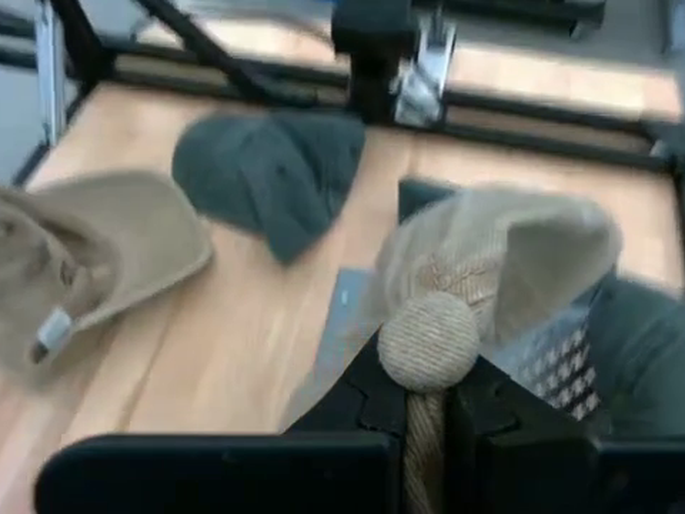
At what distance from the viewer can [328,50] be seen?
0.631 metres

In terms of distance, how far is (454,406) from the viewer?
69 mm

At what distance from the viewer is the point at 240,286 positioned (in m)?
0.463

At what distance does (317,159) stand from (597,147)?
12.64 inches

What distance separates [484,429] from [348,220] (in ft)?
1.449

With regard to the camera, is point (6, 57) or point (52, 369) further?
point (6, 57)

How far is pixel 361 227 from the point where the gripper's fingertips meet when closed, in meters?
0.385

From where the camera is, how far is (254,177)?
1.482 ft

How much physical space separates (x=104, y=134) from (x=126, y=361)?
301 millimetres

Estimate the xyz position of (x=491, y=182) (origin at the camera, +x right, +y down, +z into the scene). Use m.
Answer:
(0.168, -0.084, 0.513)

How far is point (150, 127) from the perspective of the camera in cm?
57.7

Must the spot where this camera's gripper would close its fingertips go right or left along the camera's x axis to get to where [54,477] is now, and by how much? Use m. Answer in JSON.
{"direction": "left", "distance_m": 0.037}

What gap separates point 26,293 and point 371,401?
0.485 meters

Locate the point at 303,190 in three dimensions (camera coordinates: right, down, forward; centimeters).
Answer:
(-3.9, -6.6, 46.4)

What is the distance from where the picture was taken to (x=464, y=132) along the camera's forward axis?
534 mm

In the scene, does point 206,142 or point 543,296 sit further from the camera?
point 206,142

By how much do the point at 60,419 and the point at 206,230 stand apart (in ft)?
0.711

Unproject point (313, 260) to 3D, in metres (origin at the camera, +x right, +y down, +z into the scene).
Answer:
(-0.029, 0.004, 0.473)

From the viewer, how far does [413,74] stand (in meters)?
0.549

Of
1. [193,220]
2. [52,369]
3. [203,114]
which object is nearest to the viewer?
[52,369]

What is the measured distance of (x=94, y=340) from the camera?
438 millimetres

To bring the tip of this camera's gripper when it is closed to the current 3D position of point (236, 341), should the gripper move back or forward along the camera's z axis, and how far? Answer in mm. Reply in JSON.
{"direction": "forward", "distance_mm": 325}

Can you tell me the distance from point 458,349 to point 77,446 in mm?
54

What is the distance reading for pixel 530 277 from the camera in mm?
122

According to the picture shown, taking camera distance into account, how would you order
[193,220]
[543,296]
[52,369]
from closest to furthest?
1. [543,296]
2. [52,369]
3. [193,220]

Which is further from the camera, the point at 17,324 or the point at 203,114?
the point at 203,114

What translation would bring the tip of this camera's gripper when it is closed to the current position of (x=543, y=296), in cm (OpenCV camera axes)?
(4.1, -0.8, 1.7)
